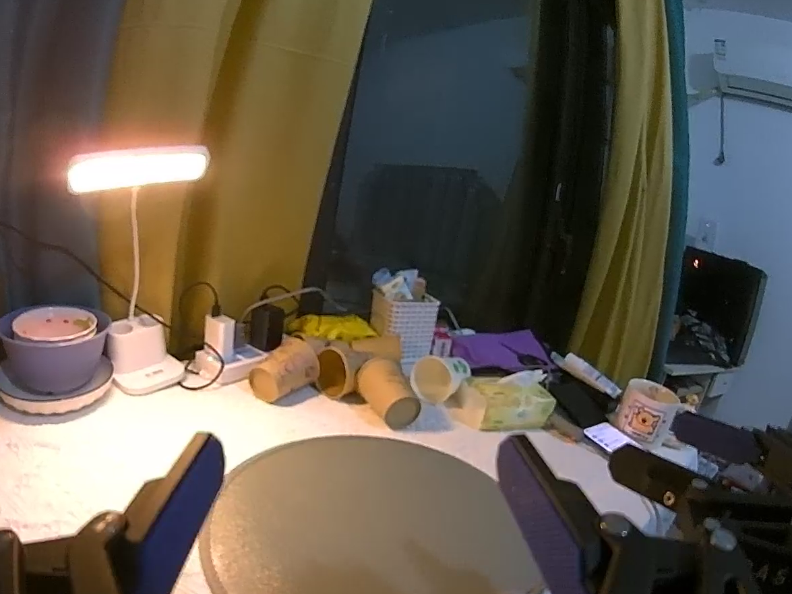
### Wider than 3.8 cm? I mean the brown paper cup at (384, 387). Yes or no?
yes

### In the real world, how long is the brown paper cup at (384, 387)? Give it in centimetres.
My estimate is 10.6 cm.

### What's the distance to the brown paper cup at (384, 387) from the camera position? Give it in centimetres.
Approximately 54.2 cm.

### I need the actual distance from the plate at (40, 323) to the brown paper cup at (384, 387), not the on-screen one. Give it in centimetres.
I'd say 48.2 cm.

